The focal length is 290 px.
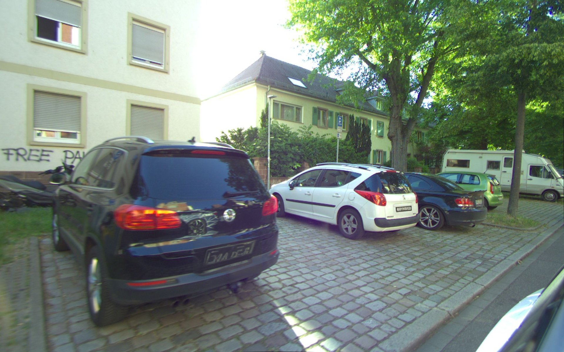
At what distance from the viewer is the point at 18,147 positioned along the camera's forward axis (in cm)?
869

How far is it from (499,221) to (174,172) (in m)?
9.76

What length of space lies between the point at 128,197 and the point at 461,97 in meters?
8.84

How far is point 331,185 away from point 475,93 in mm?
6457

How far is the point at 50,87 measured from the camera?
360 inches

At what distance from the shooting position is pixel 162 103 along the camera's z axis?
447 inches

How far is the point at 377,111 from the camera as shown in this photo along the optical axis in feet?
90.9

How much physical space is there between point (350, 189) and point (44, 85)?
9.68 metres

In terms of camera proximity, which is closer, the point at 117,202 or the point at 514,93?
the point at 117,202

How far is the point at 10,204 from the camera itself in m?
6.67

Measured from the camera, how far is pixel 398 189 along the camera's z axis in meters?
5.86

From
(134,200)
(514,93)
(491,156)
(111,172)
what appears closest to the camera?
(134,200)

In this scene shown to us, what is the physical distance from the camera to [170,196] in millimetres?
2350

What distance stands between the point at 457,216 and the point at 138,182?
7.05 metres

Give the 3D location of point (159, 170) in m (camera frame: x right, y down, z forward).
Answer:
(-1.02, -0.02, 2.53)

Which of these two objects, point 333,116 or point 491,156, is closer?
point 491,156

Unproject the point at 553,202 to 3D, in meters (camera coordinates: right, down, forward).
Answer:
(14.48, 1.51, 15.32)

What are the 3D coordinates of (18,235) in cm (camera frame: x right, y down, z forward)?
(-434, 100, 487)

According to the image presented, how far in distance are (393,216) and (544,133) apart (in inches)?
788

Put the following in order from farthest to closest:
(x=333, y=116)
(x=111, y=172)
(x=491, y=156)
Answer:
1. (x=333, y=116)
2. (x=491, y=156)
3. (x=111, y=172)

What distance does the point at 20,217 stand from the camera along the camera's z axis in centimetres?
570

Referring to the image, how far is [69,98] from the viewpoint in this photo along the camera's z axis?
9.58 meters

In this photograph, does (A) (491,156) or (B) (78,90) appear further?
(A) (491,156)
